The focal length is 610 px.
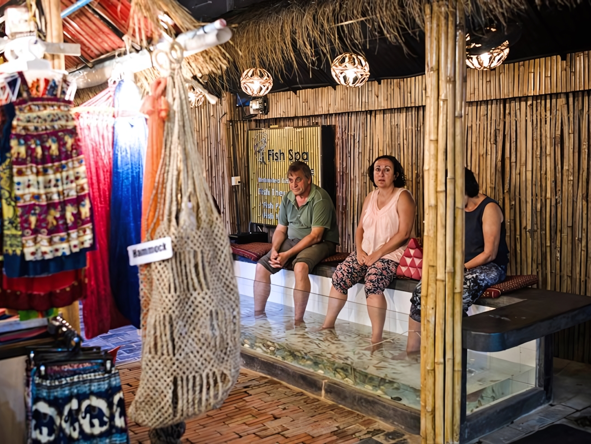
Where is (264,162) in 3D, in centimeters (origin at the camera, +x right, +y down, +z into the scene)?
(-35, -67, 692)

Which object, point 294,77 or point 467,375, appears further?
point 294,77

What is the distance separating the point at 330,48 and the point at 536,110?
1.88 meters

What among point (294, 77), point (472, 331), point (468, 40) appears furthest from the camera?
point (294, 77)

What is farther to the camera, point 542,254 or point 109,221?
point 542,254

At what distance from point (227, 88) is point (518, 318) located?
14.5 feet

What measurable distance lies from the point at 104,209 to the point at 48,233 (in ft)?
1.54

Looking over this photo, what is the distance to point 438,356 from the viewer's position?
125 inches

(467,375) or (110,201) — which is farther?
(467,375)

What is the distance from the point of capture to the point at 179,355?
6.59ft

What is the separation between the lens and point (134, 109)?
246 centimetres

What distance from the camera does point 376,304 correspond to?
175 inches

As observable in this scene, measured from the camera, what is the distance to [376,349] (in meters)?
3.64

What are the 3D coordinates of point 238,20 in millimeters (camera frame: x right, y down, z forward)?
(-471, -1645, 5000)

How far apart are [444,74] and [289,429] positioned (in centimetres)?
213

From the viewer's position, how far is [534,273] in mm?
4820

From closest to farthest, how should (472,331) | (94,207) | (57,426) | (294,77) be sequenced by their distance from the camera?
(57,426) < (94,207) < (472,331) < (294,77)

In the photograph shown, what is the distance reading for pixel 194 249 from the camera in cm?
202

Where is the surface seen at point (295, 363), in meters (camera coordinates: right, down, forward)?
(0.00, 0.98, 4.21)

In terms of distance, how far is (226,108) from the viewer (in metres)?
7.07

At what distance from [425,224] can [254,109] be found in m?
4.11

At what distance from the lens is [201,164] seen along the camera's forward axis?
2.11 meters

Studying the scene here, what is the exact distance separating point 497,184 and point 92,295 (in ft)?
11.7
